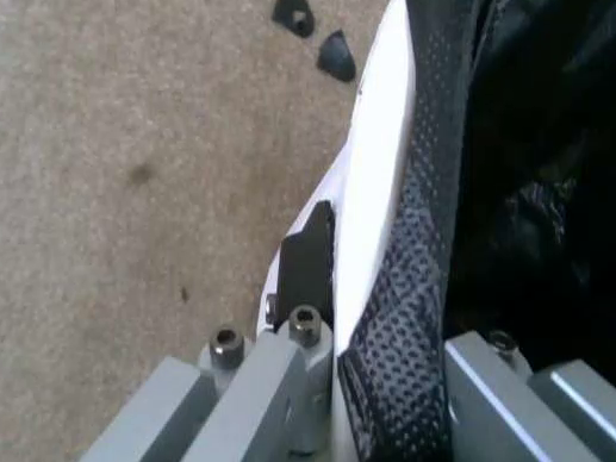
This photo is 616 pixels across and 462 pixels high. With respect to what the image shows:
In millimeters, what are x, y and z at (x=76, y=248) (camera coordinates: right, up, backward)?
(-167, -9, -274)

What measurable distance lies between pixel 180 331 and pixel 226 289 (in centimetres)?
4.4

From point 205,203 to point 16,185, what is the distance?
0.133 m

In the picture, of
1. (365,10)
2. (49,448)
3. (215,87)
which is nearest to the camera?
(49,448)

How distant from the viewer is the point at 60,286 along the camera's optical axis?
0.867 feet

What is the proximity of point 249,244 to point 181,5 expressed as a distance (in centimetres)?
17.8

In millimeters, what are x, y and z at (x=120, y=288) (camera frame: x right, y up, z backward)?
(-138, -32, -281)

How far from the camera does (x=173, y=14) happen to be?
1.130ft

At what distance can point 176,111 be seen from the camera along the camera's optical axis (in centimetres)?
32.9

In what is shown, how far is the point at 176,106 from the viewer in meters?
0.330

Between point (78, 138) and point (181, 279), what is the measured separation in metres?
0.113

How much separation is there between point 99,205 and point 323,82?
0.232 meters

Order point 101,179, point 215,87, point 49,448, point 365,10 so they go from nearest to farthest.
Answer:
point 49,448
point 101,179
point 215,87
point 365,10

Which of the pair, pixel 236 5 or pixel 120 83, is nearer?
pixel 120 83

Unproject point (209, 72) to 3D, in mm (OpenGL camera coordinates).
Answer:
(-91, 109, -350)

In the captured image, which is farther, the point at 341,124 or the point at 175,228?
the point at 341,124

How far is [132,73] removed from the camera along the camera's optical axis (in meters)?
0.319

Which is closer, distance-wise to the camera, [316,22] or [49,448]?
[49,448]

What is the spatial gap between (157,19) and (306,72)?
0.146 metres

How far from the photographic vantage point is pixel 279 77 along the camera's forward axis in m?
0.380

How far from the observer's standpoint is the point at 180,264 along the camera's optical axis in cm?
30.3

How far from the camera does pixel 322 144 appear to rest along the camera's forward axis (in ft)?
1.265

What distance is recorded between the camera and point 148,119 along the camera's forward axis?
1.039ft
